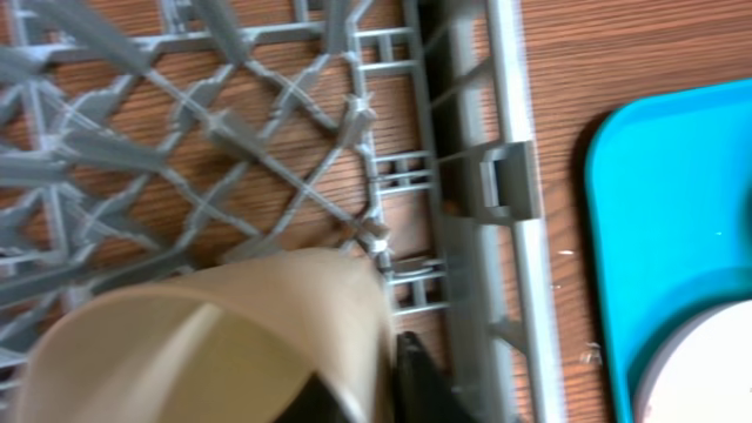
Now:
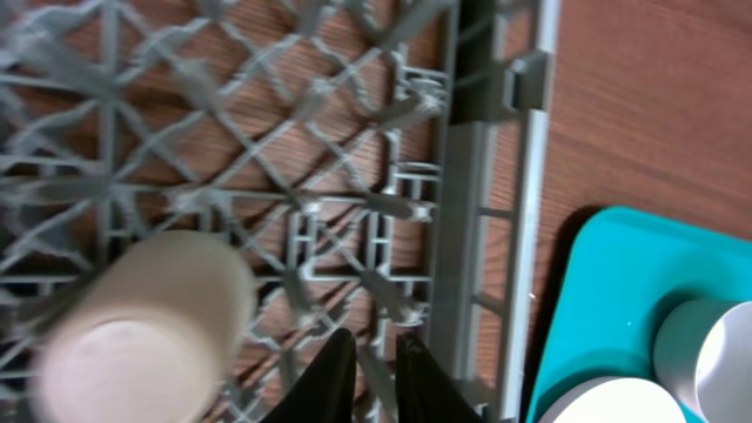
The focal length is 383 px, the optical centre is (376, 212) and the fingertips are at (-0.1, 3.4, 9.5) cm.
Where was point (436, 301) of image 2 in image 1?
[455, 298]
